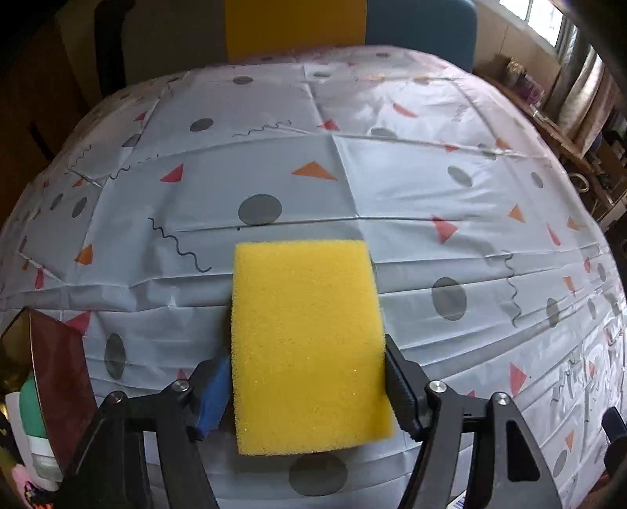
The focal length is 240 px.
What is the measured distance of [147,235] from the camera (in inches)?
6.05

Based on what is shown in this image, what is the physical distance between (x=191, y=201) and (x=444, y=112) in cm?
34.1

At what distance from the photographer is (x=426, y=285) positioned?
14.4 cm

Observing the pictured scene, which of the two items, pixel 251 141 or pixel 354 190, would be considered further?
pixel 251 141

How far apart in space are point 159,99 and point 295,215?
33.8 cm

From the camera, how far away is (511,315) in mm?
136

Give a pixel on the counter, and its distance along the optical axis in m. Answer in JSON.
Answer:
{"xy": [450, 195], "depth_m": 0.182}

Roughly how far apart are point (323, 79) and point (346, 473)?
46.6 centimetres

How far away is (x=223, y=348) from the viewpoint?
121mm

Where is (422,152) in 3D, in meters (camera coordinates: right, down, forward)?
(0.120, -0.126, 0.208)

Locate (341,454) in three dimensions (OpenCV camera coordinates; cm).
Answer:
(1.8, 9.5, 10.0)

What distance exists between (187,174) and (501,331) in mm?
287

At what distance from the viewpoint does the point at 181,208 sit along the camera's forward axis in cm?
16.4

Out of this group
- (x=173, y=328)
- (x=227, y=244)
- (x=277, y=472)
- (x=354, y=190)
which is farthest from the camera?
(x=354, y=190)

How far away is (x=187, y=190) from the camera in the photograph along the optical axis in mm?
174

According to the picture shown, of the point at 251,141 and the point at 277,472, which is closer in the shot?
the point at 277,472

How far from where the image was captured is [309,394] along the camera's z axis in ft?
0.290

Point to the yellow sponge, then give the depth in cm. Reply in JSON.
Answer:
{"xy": [308, 345], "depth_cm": 9.7}

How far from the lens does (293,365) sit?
0.093 metres
